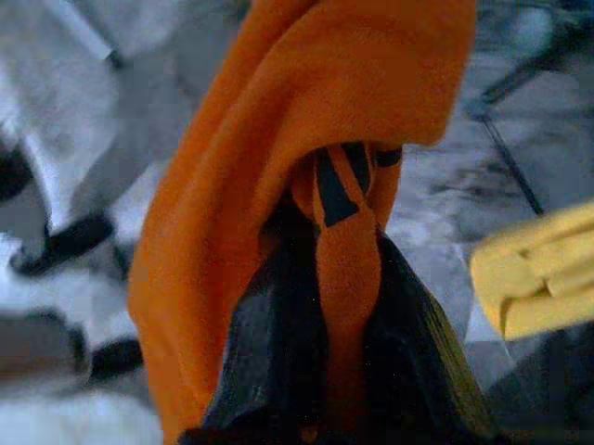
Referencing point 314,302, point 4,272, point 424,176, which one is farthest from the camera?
point 424,176

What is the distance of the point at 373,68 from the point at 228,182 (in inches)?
1.45

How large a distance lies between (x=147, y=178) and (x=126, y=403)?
0.436 m

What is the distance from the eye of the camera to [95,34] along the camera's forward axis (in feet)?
2.791

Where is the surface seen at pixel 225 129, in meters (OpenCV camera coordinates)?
(-0.015, -0.019, 0.078)

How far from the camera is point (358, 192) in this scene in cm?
6.4

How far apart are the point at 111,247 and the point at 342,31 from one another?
0.773m

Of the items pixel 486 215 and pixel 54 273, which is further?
pixel 486 215

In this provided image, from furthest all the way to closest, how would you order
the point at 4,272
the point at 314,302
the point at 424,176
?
1. the point at 424,176
2. the point at 4,272
3. the point at 314,302

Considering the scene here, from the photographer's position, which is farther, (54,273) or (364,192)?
(54,273)

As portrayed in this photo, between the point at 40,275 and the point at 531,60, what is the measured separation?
118.3cm

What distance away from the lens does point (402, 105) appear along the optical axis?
2.59 inches

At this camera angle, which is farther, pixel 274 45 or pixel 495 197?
pixel 495 197

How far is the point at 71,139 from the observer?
0.795 metres

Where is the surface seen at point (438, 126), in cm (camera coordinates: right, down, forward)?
(2.7, -1.7, 7.1)

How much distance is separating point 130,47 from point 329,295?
101.3cm

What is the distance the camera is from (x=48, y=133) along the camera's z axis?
0.790 metres

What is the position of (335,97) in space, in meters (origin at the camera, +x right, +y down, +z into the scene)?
(0.007, -0.021, 0.065)

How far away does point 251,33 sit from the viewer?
7.9cm

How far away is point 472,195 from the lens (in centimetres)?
96.9

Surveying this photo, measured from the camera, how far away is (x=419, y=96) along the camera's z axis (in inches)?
2.62

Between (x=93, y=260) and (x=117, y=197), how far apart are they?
5.30 inches

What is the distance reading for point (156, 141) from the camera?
830mm
